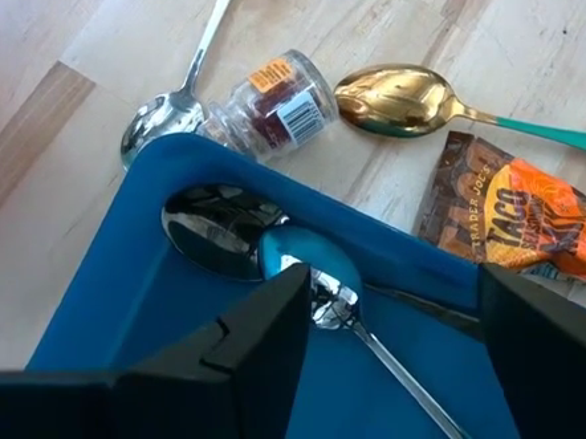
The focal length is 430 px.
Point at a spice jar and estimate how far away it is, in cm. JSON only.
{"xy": [280, 108], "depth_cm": 19.3}
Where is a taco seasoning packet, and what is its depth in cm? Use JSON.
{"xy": [507, 215], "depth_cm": 23.3}
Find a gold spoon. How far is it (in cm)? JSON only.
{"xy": [398, 101], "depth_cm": 23.0}
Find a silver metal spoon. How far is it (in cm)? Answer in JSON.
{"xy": [174, 113], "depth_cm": 20.5}
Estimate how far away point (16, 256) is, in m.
0.208
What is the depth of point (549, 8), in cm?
26.7
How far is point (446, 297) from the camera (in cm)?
22.0
